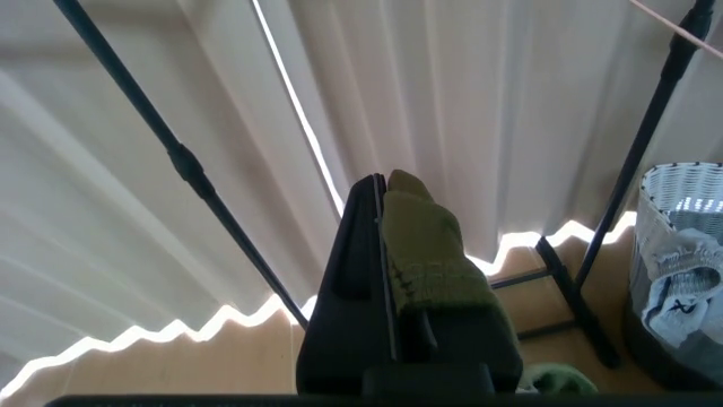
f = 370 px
greater camera distance (the spot at pixel x=122, y=217, the spot at pixel x=51, y=95) = the spot at pixel x=122, y=217
depth to the spot at pixel x=94, y=370 = 53 in
sensor-to-spot at pixel x=81, y=250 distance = 37 in
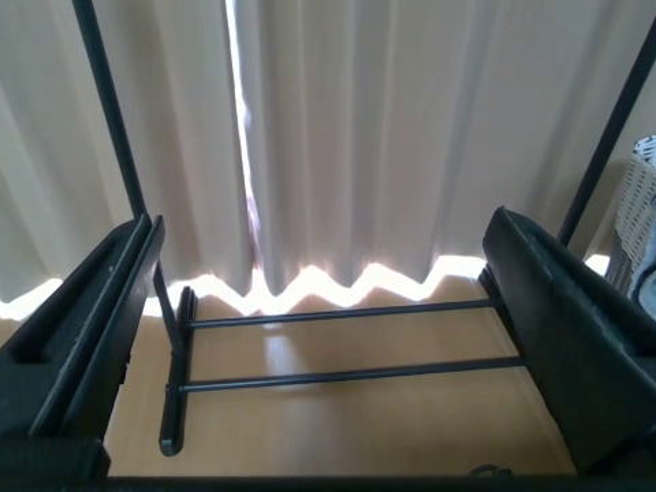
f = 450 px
greater camera distance (the spot at pixel x=541, y=170, the spot at pixel x=422, y=29) = the spot at pixel x=541, y=170
depth to the spot at pixel x=644, y=28 = 32 in
sensor-to-spot at pixel x=67, y=223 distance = 37 in
